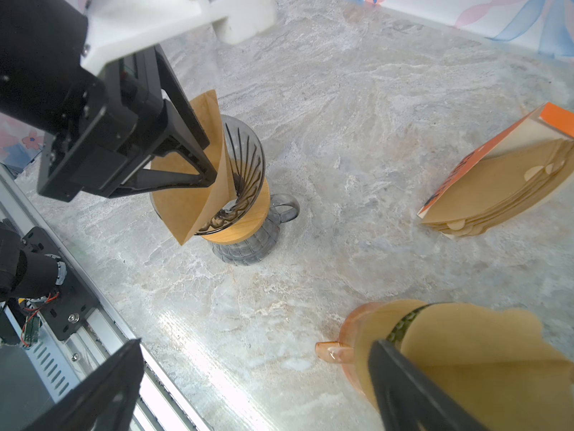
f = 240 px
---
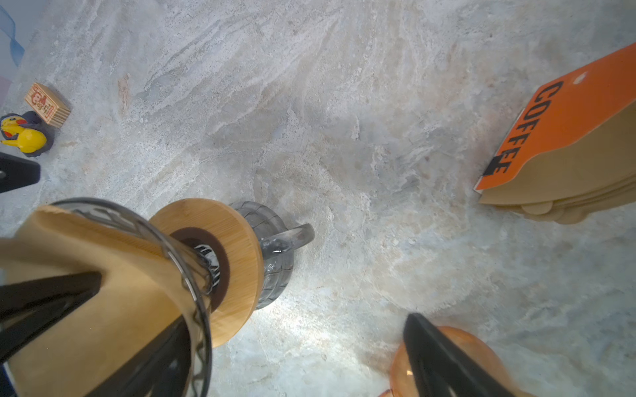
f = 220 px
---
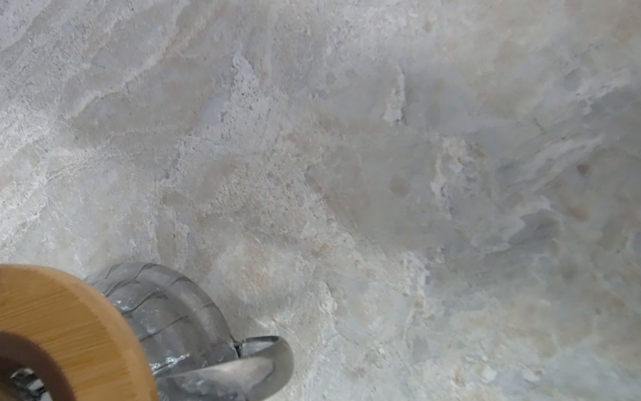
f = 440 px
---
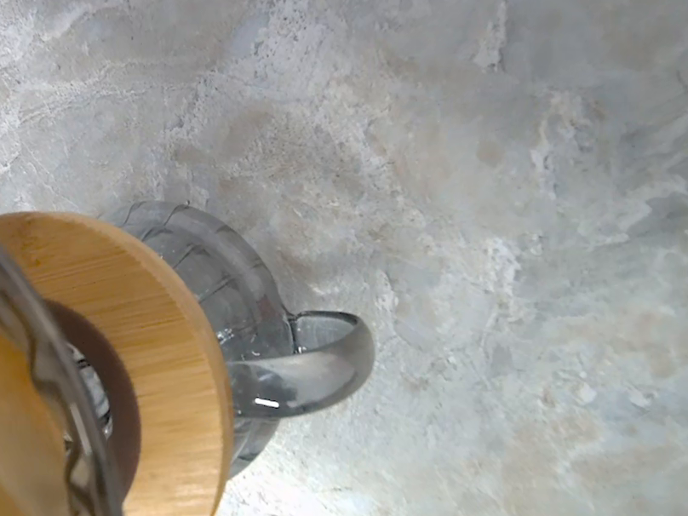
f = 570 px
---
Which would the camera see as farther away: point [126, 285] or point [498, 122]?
point [498, 122]
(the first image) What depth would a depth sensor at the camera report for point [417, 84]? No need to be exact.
approximately 45 cm
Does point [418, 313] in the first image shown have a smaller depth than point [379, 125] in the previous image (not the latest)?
yes
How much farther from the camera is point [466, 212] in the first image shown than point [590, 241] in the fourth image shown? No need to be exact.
9 cm
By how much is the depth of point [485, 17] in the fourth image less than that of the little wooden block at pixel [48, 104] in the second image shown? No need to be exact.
9 cm
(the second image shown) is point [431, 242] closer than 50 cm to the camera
yes
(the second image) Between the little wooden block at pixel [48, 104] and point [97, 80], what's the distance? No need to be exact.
approximately 7 cm
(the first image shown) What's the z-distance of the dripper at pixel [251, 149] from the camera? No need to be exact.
approximately 22 cm
